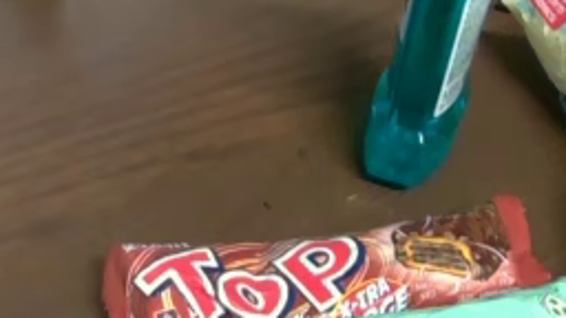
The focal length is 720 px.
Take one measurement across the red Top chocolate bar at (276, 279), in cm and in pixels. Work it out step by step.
Actual size ~ 16.9 cm
Endpoints: (108, 310), (530, 234)
Size in pixels = sqrt((530 - 108)**2 + (310 - 234)**2) = 429 px
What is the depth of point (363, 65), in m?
0.388
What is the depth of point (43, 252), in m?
0.296
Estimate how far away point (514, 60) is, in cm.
39.4
